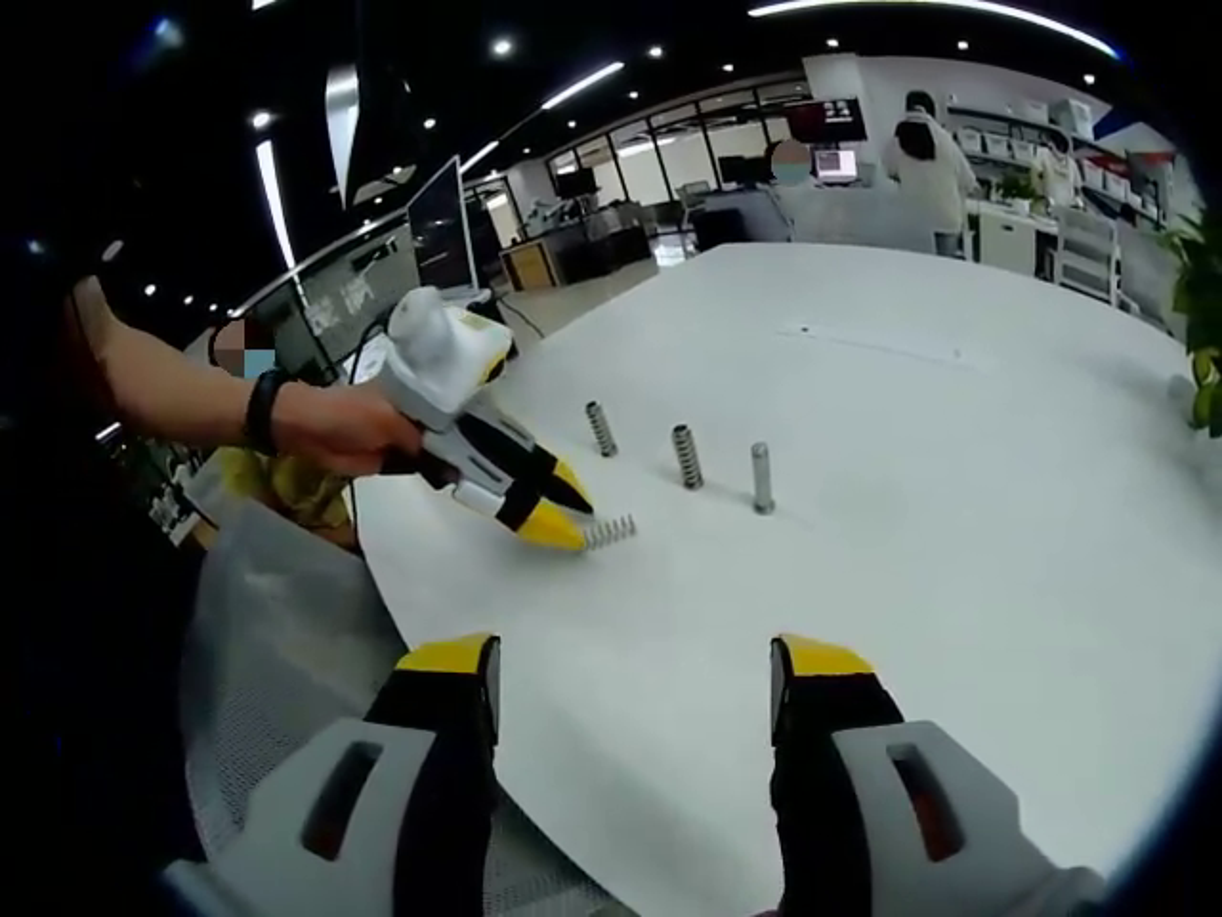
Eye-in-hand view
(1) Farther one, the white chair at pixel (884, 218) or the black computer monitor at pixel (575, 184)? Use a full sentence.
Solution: Of the white chair at pixel (884, 218) and the black computer monitor at pixel (575, 184), the camera is farther from the black computer monitor.
